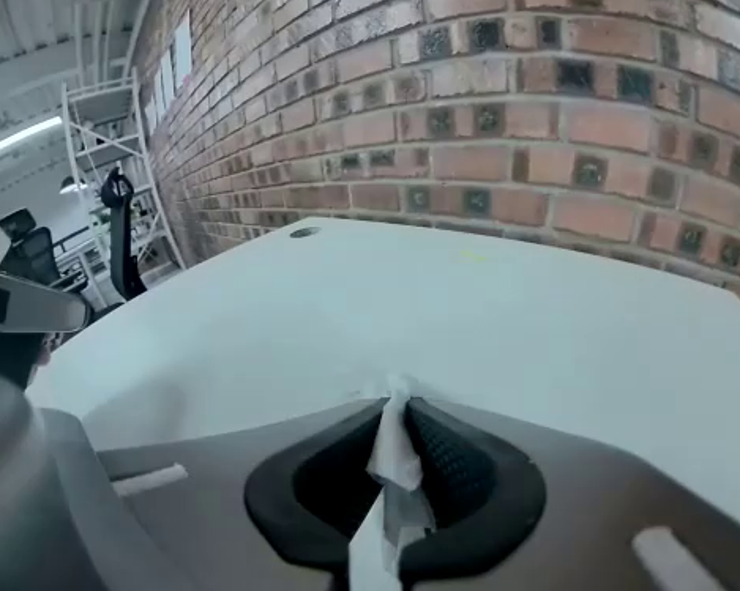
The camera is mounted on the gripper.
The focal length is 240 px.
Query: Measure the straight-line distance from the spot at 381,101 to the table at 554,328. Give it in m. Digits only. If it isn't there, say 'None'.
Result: 0.40
